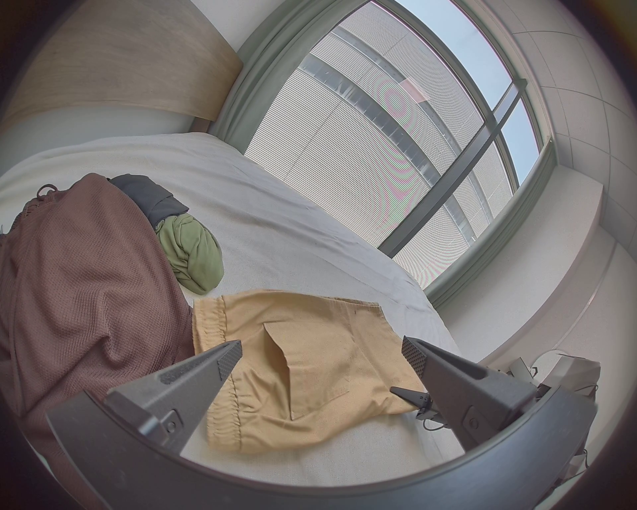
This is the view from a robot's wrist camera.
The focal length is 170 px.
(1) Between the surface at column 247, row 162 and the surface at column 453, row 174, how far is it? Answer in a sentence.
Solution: The surface at column 453, row 174 and the surface at column 247, row 162 sit about 154 centimetres from each other.
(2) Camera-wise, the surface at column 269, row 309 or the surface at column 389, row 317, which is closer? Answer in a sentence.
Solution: Looking at the surface at column 269, row 309 and the surface at column 389, row 317, the camera sits closer to the surface at column 269, row 309.
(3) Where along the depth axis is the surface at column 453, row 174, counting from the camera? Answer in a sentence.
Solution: The surface at column 453, row 174 has a depth from the camera of 111 centimetres.
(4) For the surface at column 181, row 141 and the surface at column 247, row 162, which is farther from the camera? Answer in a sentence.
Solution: Looking at the surface at column 181, row 141 and the surface at column 247, row 162, the one further back is the surface at column 247, row 162.
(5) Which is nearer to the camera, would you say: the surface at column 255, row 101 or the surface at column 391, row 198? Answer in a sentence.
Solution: Of the surface at column 255, row 101 and the surface at column 391, row 198, the shallower in depth is the surface at column 255, row 101.
